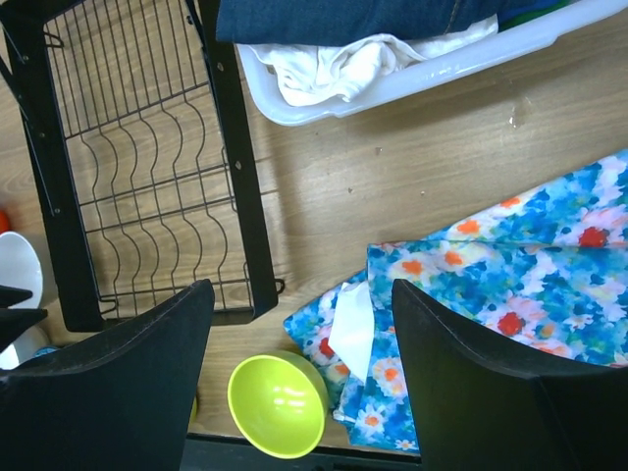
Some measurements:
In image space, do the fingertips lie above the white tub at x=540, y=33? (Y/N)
N
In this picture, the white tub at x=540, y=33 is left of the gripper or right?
right
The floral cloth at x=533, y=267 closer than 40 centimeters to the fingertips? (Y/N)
Y
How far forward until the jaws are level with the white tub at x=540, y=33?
about 15.1 centimeters
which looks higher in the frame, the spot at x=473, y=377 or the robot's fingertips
the robot's fingertips
